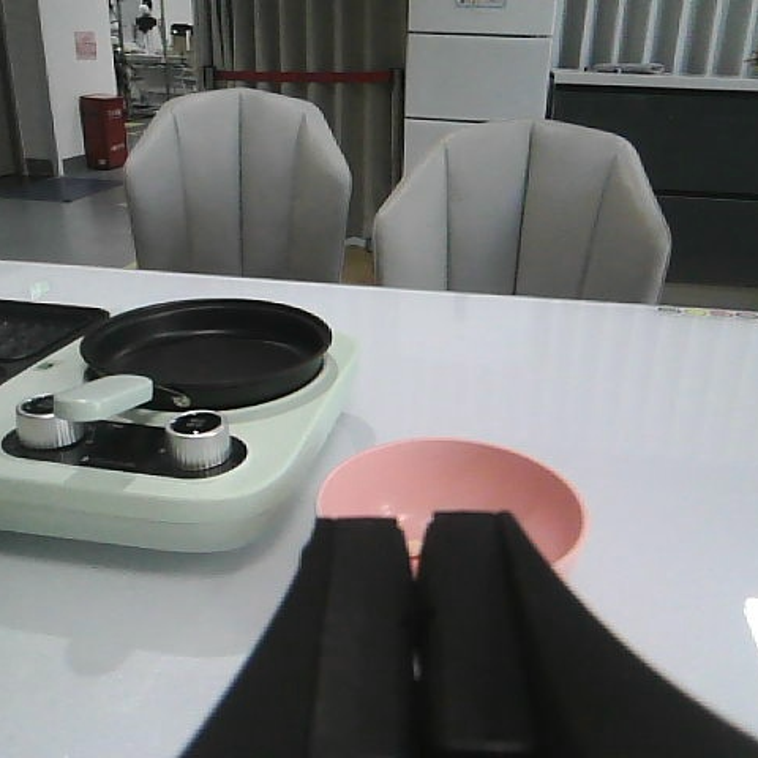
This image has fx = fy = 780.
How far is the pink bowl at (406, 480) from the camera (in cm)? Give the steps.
True span ~ 13.2 cm
Edges: (318, 497), (581, 503)
Span in pixels = sqrt((581 - 318)**2 + (503 - 497)**2) = 263 px
Distance from the camera = focal length * true span / span in pixels = 780 * 13.2 / 263 = 39.1 cm
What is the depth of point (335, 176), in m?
1.690
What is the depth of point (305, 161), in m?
1.734
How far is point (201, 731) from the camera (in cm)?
6.9
